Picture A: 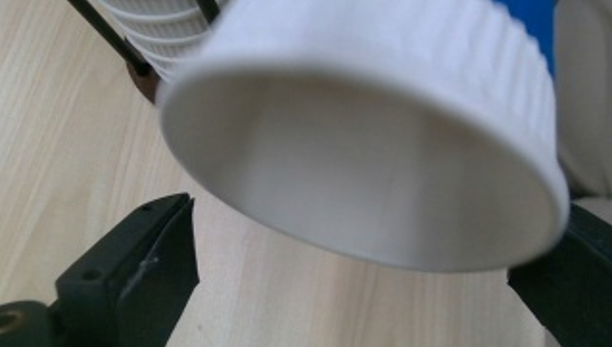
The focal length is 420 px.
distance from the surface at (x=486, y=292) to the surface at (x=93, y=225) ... 8 inches.
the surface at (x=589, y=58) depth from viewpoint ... 13 inches.
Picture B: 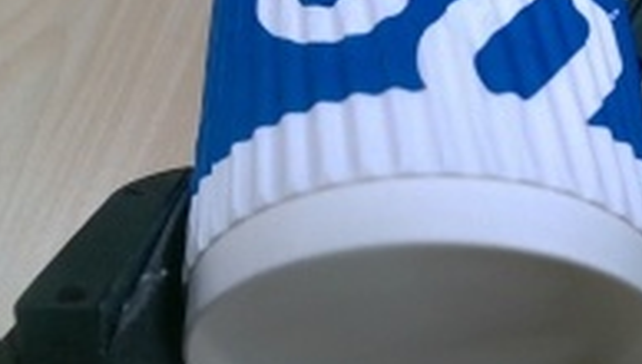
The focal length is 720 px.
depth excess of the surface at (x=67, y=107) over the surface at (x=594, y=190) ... 7 inches.
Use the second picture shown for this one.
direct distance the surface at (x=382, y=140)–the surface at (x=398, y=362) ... 1 inch.
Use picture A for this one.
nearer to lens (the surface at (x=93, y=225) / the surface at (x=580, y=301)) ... The surface at (x=580, y=301).
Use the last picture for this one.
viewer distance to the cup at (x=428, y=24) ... 3 inches.
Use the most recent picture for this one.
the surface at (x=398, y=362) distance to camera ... 3 inches.
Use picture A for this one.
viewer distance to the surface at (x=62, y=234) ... 9 inches.
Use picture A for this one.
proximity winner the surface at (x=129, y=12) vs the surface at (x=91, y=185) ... The surface at (x=129, y=12).
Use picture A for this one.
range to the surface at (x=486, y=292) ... 8 inches.
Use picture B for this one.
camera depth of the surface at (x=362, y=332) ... 3 inches.
